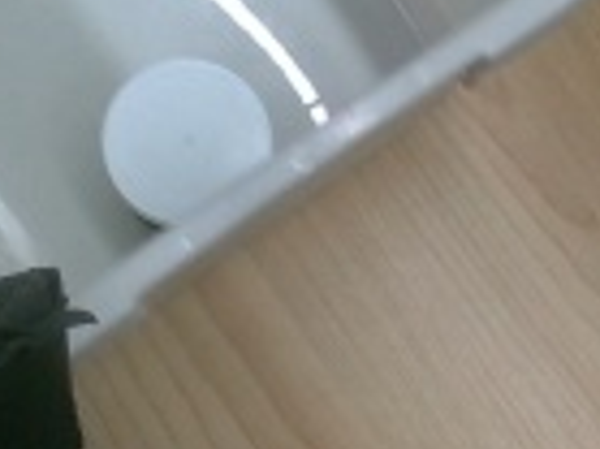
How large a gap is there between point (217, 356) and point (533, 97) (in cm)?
12.5

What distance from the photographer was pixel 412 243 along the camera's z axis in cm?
28.2

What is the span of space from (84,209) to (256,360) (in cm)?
6.6

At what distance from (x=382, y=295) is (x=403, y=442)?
4.4 cm

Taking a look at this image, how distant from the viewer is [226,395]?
274mm

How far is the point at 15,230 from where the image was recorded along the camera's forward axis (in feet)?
0.904

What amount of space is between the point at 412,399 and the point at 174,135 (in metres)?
0.108

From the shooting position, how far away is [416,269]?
0.282 metres

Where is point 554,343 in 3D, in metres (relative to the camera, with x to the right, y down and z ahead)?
(0.078, 0.036, 0.281)

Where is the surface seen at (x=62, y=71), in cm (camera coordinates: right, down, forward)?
(-6.9, -4.4, 28.2)

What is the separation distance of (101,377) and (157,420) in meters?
0.020

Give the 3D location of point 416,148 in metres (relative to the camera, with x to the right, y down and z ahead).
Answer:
(0.036, -0.023, 0.286)

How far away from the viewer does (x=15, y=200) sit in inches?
10.89

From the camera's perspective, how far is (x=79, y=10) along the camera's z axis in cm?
28.5

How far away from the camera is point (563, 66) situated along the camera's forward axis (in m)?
0.292

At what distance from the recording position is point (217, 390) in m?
0.274

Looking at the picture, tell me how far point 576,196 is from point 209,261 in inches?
4.50

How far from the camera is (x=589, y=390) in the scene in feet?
0.918
